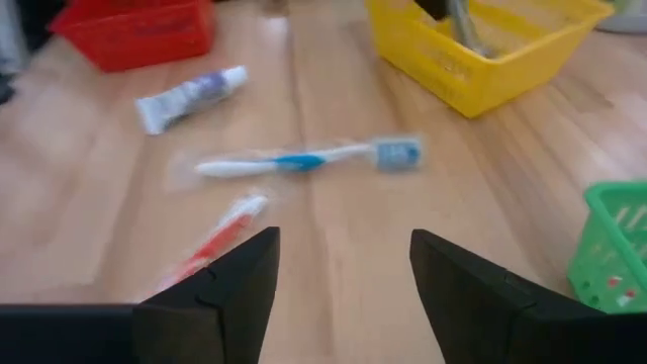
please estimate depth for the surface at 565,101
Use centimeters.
24.9 cm.

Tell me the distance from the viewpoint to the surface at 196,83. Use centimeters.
28.1 cm.

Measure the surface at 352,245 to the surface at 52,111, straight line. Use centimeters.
34.0 cm.

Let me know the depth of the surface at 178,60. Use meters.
0.366 m.

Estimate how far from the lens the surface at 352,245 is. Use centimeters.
19.2 cm.

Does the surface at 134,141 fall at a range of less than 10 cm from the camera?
No.

